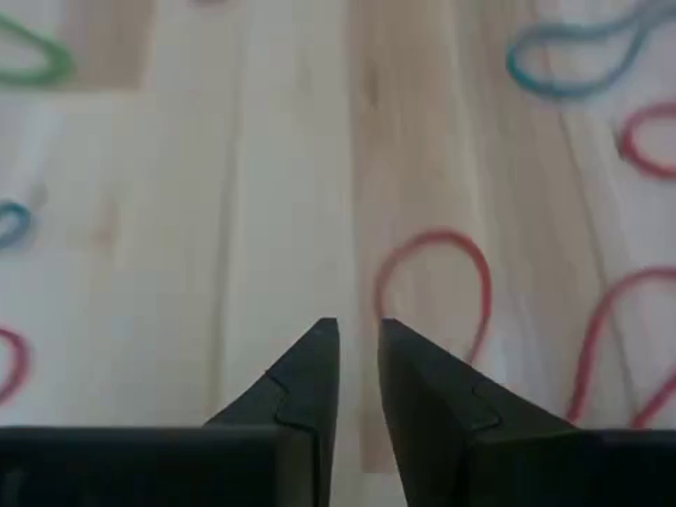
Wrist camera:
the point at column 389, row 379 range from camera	9 centimeters
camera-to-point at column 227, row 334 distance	15 centimeters
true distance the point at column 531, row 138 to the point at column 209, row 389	14 centimeters
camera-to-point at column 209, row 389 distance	14 centimeters
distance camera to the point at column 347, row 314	15 centimeters
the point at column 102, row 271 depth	16 centimeters
